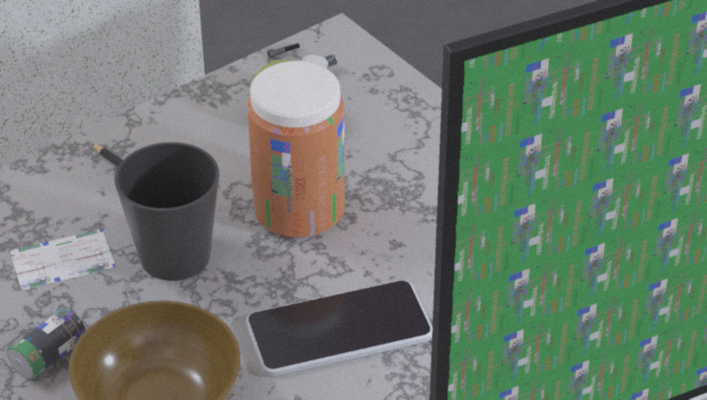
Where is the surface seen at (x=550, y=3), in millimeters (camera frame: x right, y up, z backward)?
(402, 401, -3425)

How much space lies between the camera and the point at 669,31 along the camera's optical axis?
3.109 ft

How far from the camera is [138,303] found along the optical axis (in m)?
1.415

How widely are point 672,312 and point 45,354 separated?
552mm

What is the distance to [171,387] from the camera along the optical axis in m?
1.404

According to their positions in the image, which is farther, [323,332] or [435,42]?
[435,42]

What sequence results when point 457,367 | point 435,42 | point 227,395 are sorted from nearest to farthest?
1. point 457,367
2. point 227,395
3. point 435,42

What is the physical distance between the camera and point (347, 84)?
67.52 inches

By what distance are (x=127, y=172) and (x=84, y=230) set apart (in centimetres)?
10.1

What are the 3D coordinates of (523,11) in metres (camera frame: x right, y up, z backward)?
(0.346, 0.383, -3.406)

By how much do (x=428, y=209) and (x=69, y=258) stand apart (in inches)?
13.20

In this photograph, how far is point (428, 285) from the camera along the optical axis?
4.917ft

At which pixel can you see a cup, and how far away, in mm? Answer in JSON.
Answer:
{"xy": [169, 185], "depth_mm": 1519}

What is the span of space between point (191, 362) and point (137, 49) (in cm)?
75.5

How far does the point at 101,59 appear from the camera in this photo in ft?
6.757

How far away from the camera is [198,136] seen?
165.5 cm

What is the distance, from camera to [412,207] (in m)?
1.575

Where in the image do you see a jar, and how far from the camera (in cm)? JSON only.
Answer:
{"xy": [297, 148], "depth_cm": 146.7}

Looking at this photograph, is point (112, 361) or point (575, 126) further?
point (112, 361)
